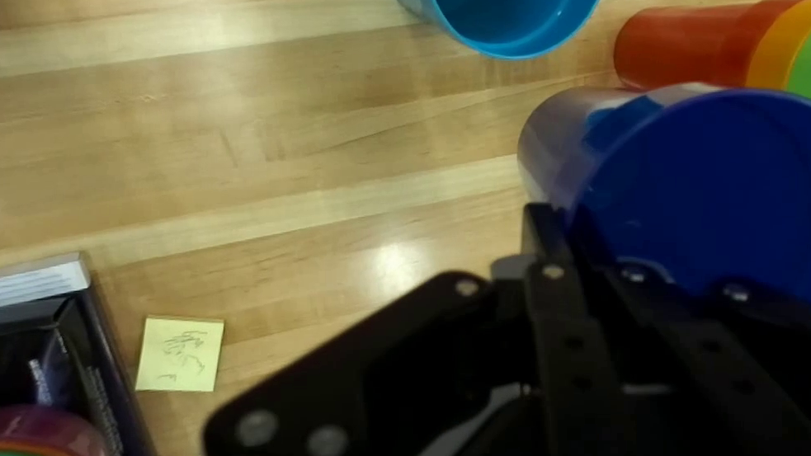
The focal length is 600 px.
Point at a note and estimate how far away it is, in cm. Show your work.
Location: (182, 340)
Edge pixels: (177, 390), (182, 319)
Size in the image = sqrt((182 - 177)^2 + (390 - 319)^2) = 71 px
Real size: about 5.1 cm
Distance = focal length * real size / size in the image = 600 * 5.1 / 71 = 43.1 cm
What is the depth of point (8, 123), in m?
0.364
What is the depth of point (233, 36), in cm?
38.3
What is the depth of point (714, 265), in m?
0.210
